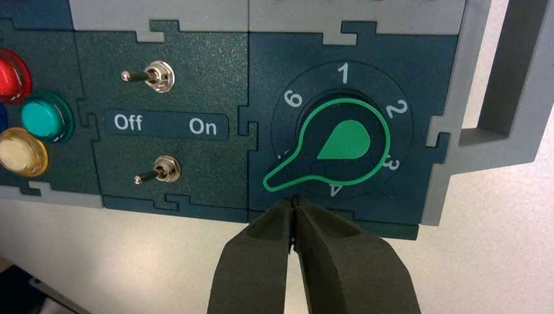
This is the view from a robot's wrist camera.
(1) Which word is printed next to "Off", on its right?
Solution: The word "On"
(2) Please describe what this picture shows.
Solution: A dark panel on a pale speckled surface holds colored round buttons, two toggle switches and a green-outlined rotary knob, with dark gripper fingers in front of it.
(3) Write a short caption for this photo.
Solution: A gripper reaches toward a control panel with a numbered dial.
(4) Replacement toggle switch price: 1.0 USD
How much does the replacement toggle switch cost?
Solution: 1.0 USD
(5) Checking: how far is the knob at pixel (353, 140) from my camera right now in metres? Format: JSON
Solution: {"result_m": 0.126}
